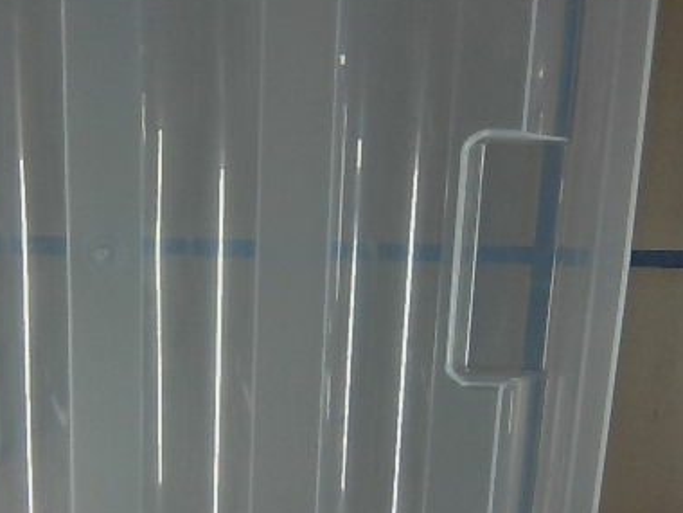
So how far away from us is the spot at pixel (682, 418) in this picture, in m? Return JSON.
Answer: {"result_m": 0.517}
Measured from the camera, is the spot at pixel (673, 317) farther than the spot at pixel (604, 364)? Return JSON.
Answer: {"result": true}
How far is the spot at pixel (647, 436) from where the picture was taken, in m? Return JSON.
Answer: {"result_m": 0.517}
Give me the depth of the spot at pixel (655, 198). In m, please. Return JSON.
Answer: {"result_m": 0.487}
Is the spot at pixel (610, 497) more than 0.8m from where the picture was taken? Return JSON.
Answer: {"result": false}
